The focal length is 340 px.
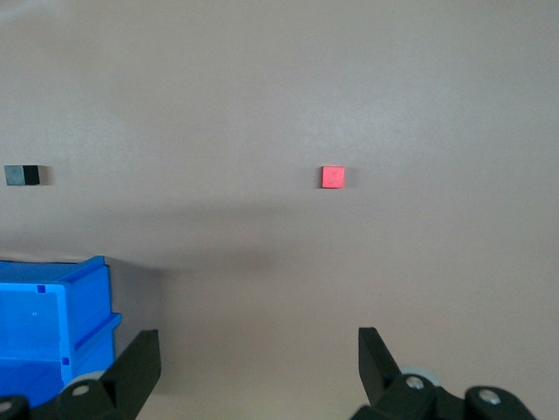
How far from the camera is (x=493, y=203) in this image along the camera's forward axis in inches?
22.85

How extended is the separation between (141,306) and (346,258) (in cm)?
40.7

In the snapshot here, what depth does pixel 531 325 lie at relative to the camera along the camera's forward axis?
608 mm

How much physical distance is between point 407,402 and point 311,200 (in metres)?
0.513

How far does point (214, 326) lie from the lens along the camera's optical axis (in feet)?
2.141

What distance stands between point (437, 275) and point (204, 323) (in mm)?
443

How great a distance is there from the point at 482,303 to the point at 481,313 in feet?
0.066

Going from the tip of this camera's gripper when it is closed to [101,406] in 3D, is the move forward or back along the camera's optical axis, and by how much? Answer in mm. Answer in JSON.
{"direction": "back", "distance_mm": 68}

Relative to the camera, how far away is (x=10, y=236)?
65.3cm

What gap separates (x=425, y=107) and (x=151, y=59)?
1.564 ft

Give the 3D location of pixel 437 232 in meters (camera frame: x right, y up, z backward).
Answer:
(0.275, -0.037, -0.595)

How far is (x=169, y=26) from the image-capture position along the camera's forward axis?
57.2cm

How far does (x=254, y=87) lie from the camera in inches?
22.78

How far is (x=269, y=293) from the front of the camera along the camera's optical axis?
0.634 m

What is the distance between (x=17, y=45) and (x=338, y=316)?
0.756 m

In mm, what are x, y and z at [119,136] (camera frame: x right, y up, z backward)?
(-294, 134, -608)

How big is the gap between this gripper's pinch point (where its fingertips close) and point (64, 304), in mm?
474

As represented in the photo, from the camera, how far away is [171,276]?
643 mm

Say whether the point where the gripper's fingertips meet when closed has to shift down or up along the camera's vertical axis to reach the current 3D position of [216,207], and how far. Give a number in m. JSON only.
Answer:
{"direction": "up", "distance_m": 0.066}

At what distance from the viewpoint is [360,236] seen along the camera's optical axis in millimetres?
606

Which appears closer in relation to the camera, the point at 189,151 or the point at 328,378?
the point at 189,151

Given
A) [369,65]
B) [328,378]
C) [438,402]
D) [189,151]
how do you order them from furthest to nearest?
[328,378] > [189,151] > [369,65] > [438,402]

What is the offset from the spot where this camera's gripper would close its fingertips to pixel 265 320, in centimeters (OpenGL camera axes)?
(-1.9, -14.8, -47.9)

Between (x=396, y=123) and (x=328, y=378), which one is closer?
(x=396, y=123)

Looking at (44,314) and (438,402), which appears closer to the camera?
(438,402)

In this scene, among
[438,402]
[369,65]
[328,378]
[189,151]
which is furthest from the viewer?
[328,378]

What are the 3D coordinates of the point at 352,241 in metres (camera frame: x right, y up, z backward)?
(0.127, -0.053, -0.608)
